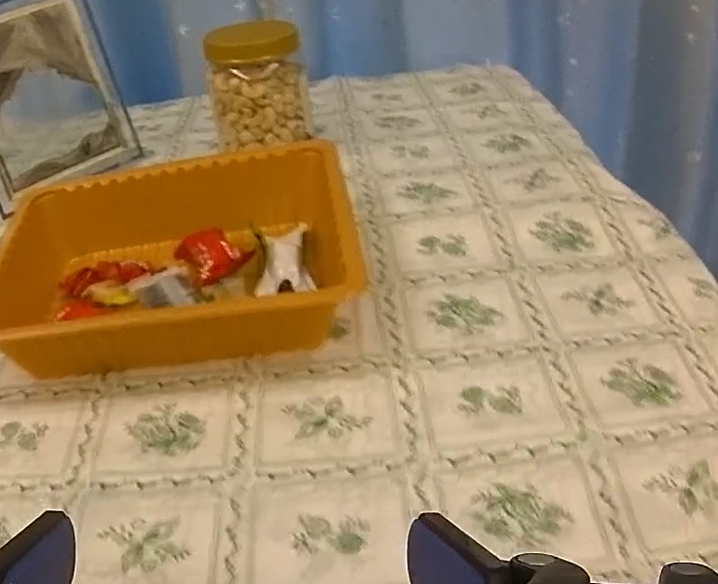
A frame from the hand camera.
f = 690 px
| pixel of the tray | (20, 282) |
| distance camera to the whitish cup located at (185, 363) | not in frame |
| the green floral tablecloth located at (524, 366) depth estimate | 444 millimeters |
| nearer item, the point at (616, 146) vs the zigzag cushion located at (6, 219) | no zigzag cushion in this image |
